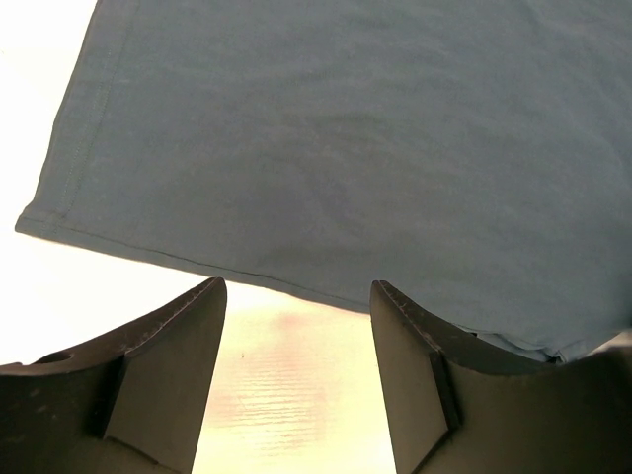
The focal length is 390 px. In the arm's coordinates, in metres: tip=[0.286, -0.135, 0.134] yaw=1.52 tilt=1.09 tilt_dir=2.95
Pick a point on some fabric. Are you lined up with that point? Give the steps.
Fabric: pixel (310, 150)
Spot straight below the gripper: (261, 299)
Offset right in the image ≈ 0.032 m
Offset up in the image ≈ 0.107 m
Image right, in the arm's axes = (cos(yaw), sin(yaw)) = (cos(1.52), sin(1.52)) = (0.051, 0.999)
Image up, in the arm's axes = (-sin(yaw), cos(yaw)) = (-0.999, 0.051)
Move = offset right × image right + offset up × image up = 0.032 × (0.051, 0.999) + 0.107 × (-0.999, 0.051) = (-0.105, 0.037) m
Goal = tip + move = (0.286, -0.135) + (-0.105, 0.037) = (0.181, -0.098) m
Distance to move = √((-0.105)² + 0.037²) = 0.111 m
Lined up (within 0.02 m)? 0.111 ≥ 0.02, so no
